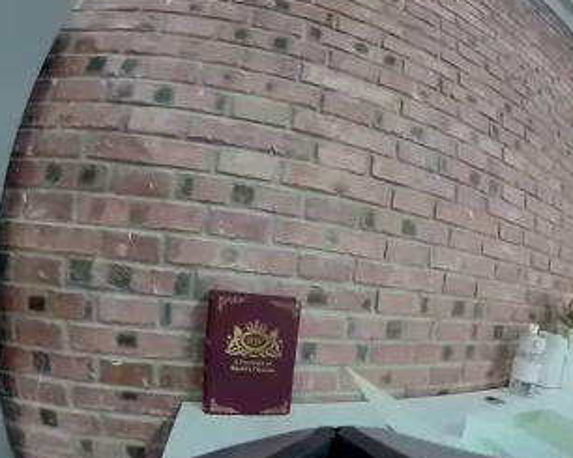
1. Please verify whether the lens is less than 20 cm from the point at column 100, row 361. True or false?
False
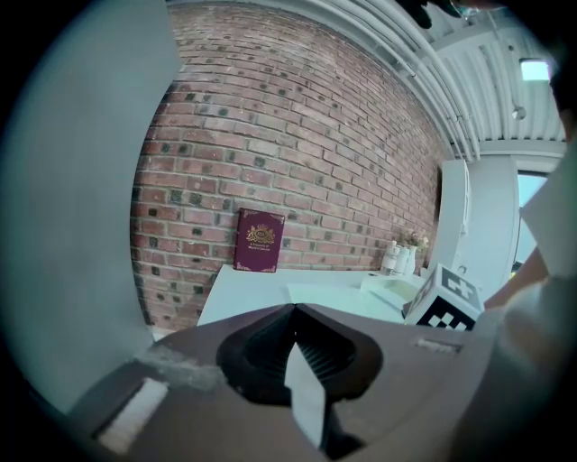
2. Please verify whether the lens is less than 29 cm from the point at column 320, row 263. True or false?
False
